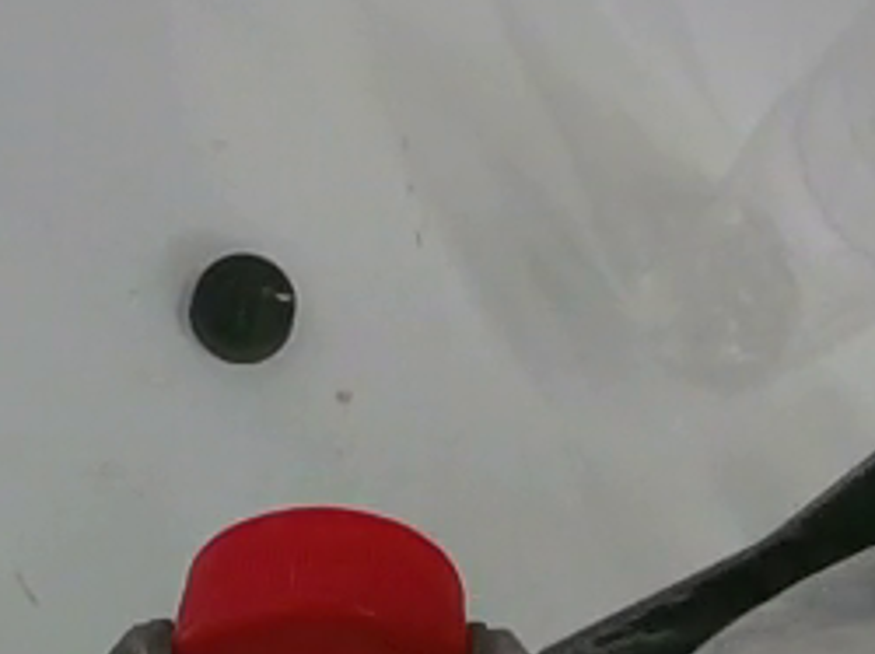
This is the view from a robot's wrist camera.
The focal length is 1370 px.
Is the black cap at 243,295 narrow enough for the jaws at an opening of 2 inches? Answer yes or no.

Yes.

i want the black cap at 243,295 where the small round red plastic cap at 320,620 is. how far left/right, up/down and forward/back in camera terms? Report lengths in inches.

Right: 1.0 inches, down: 2.7 inches, back: 10.0 inches.

